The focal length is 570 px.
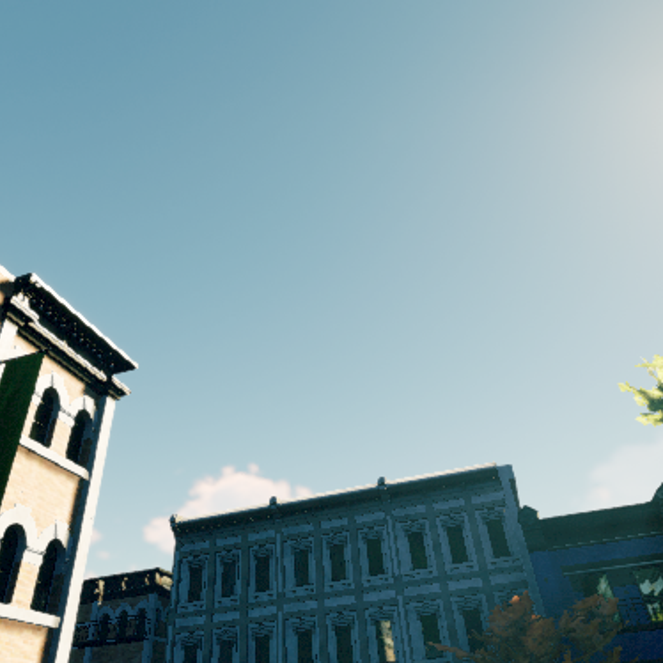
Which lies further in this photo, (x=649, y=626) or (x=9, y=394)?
(x=649, y=626)

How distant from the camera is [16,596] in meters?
9.18

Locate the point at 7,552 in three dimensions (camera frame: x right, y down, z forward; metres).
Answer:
(-5.25, 3.52, 9.37)

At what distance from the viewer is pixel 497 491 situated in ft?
79.1

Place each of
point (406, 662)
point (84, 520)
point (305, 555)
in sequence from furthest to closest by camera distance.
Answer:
point (305, 555), point (406, 662), point (84, 520)

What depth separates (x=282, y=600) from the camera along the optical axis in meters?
24.4

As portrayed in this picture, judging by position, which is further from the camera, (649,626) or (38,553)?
(649,626)

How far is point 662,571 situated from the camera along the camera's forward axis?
20.9 metres

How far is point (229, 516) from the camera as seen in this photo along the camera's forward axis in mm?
26440

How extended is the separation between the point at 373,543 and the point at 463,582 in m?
3.89

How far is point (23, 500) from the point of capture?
9.66 m

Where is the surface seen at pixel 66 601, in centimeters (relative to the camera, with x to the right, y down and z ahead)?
(-454, 455, 998)

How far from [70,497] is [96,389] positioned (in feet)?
7.50

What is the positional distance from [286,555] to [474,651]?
828 centimetres

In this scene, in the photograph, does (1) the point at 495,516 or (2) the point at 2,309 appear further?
(1) the point at 495,516

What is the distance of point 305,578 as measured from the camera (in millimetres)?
24760

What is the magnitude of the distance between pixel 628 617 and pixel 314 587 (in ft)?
37.8

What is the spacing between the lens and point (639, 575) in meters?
21.1

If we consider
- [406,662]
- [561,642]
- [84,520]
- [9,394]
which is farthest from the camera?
[406,662]

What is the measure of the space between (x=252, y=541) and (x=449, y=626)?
896 centimetres

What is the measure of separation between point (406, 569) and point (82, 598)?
15.9 metres

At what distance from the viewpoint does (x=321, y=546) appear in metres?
25.2

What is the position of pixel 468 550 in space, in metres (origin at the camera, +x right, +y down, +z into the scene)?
(5.38, 8.52, 23.42)
